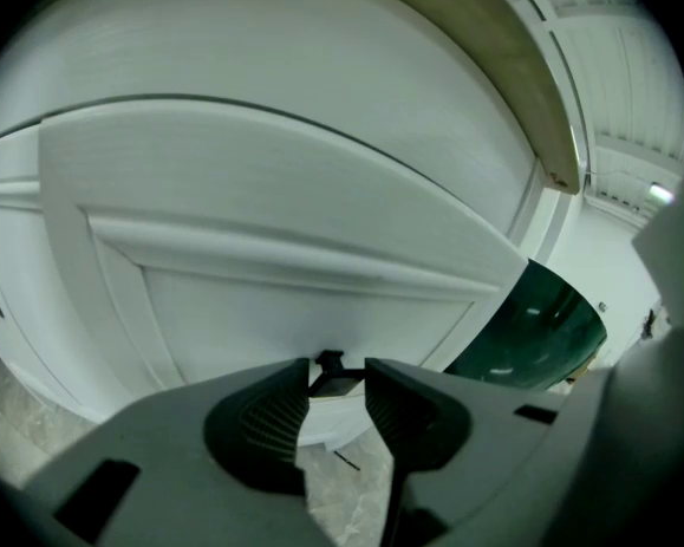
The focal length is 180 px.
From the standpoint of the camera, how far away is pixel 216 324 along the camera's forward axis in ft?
0.252

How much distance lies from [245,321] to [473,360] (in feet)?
3.239

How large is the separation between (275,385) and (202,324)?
0.048 meters

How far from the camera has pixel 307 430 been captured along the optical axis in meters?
0.227

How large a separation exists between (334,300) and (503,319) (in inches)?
32.38

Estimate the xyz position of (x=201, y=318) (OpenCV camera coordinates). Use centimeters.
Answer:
(-6.8, 2.2, 7.2)

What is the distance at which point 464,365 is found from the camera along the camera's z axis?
0.721 metres

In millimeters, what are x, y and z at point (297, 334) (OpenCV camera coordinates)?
(-25, 35, 96)

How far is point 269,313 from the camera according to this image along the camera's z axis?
0.083 meters

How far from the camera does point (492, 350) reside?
62.6 centimetres

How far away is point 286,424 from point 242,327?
5.4 cm

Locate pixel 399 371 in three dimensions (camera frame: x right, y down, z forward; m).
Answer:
(0.027, 0.045, 0.075)

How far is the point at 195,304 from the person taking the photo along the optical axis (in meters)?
0.067

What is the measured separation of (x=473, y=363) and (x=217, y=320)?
100.6 cm

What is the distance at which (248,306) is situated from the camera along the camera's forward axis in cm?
7.7

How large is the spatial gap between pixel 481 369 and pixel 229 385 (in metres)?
1.013

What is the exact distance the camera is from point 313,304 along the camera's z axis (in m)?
0.089

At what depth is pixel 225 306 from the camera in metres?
0.073
